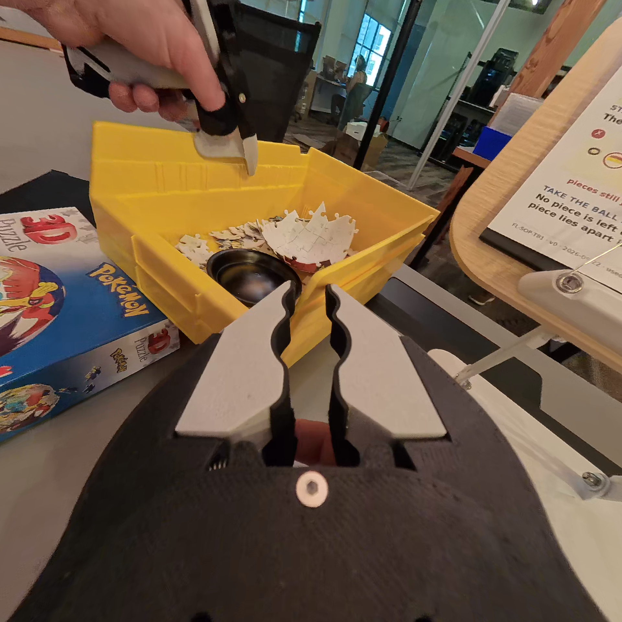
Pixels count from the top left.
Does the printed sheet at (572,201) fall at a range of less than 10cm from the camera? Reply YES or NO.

NO.

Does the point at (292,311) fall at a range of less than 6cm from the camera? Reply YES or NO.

NO.

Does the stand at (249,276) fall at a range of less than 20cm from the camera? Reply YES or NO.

NO.

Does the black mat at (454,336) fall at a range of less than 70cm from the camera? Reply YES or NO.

YES.

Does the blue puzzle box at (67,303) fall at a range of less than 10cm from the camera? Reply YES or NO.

NO.

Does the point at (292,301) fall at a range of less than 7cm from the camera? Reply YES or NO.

NO.

